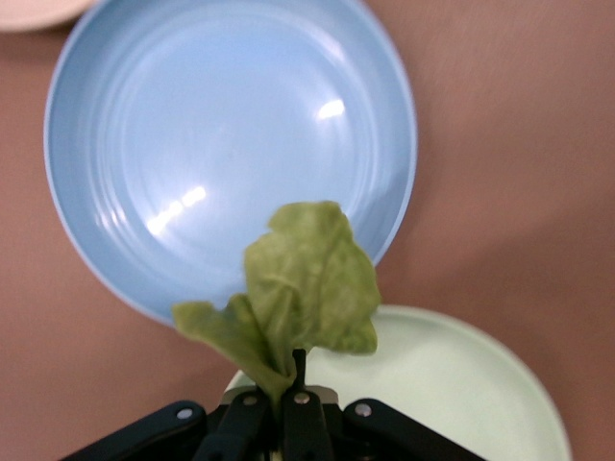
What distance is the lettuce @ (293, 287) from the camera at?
13.2 centimeters
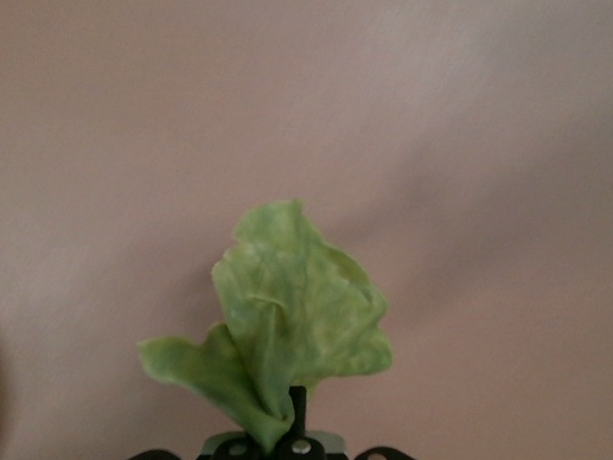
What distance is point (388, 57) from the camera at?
26.4 centimeters
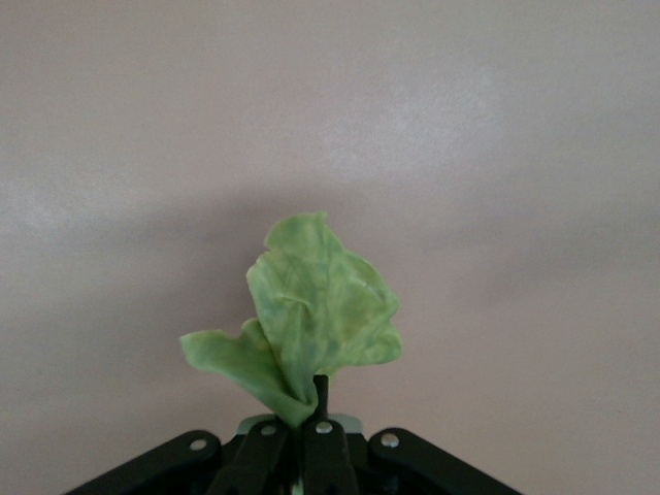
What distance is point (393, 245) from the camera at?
32.7 centimeters
